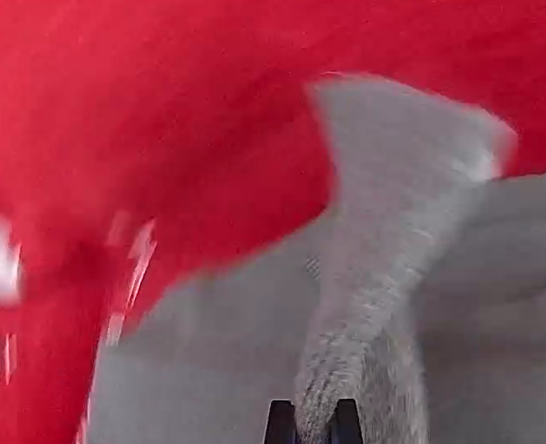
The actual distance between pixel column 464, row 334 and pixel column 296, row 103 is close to 11.6 centimeters.
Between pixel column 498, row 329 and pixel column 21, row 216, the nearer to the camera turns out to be pixel column 498, row 329.
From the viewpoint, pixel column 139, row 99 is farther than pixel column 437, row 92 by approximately 4.6 centimeters.
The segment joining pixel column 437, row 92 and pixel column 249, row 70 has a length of 7.1 centimeters.
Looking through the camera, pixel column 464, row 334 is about 19.3 centimeters away.
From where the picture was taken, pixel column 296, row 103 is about 20.2 centimeters away.
